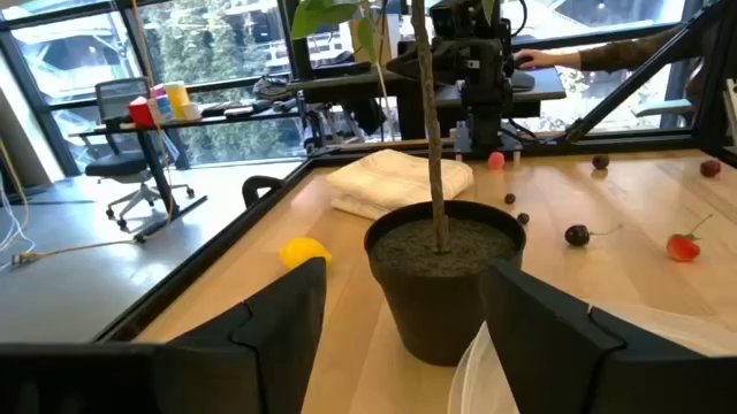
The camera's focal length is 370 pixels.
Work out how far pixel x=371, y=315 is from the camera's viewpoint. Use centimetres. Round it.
35

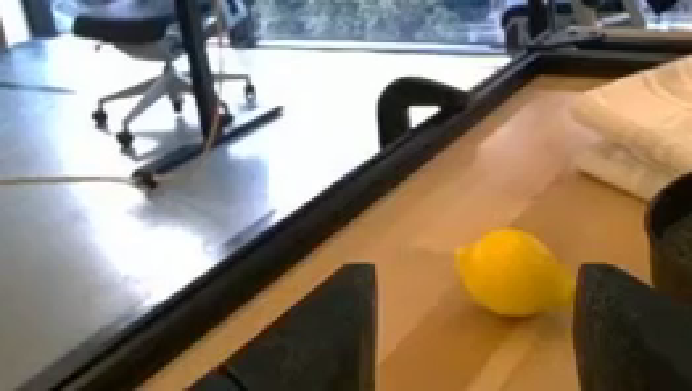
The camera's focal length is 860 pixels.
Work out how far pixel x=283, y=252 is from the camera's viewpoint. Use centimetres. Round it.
52

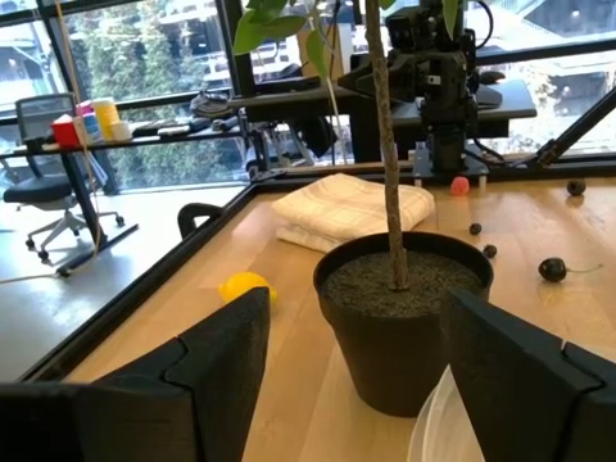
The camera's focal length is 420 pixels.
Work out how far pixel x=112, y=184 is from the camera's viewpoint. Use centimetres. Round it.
347

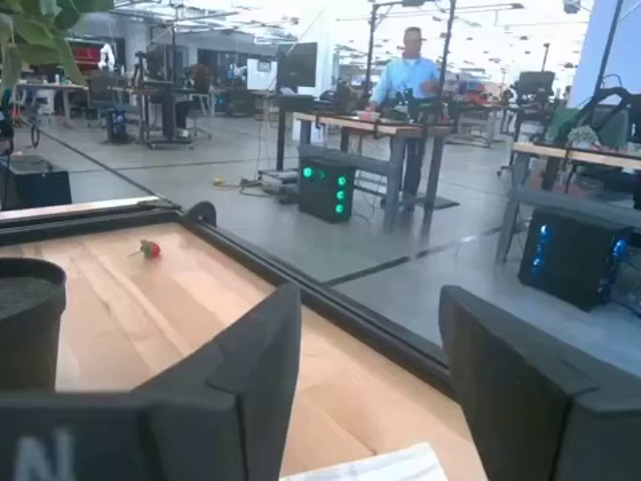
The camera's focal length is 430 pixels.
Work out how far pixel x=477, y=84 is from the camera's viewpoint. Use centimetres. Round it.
447

